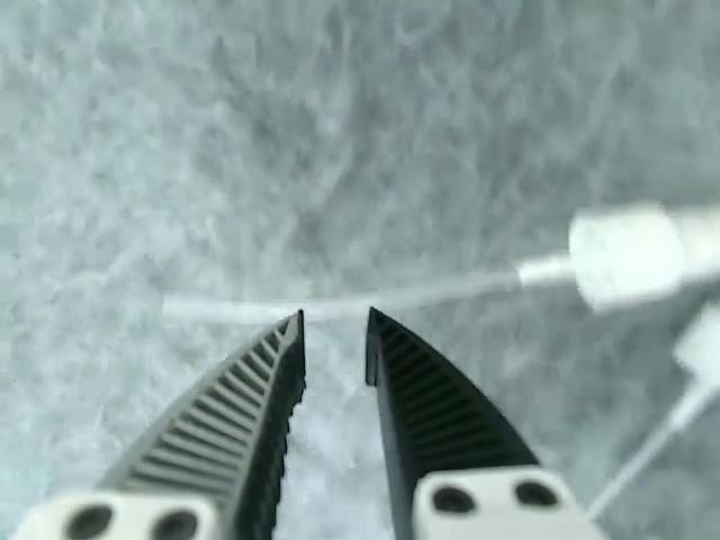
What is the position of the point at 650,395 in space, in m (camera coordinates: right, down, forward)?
(0.084, 0.035, 0.146)

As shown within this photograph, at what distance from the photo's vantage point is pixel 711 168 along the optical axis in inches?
4.87

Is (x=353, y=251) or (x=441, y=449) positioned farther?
(x=353, y=251)

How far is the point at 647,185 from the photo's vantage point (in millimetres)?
126

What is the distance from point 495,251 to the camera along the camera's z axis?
0.134 m

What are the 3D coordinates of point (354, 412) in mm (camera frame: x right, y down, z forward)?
(-1, 42, 152)

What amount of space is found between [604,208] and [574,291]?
0.075ft

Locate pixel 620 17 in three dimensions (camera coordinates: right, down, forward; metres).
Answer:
(0.059, -0.058, 0.114)

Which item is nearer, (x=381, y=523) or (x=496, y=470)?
(x=496, y=470)

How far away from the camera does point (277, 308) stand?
0.143 metres

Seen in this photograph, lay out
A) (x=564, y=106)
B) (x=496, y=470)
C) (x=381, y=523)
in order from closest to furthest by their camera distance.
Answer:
(x=496, y=470) < (x=564, y=106) < (x=381, y=523)

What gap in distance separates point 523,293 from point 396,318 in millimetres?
35

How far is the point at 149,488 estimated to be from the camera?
0.079 meters

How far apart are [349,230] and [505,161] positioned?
0.141 ft

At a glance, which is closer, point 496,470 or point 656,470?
point 496,470

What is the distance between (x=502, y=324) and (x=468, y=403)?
0.158 ft

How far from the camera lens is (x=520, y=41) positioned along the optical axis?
4.59 inches

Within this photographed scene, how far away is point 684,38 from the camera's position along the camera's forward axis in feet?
0.376

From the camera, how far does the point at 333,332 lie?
144 mm

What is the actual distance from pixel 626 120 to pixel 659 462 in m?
0.103

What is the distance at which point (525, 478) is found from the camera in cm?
7.7

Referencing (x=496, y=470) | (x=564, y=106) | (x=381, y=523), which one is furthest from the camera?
(x=381, y=523)

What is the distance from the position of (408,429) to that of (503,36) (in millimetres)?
89
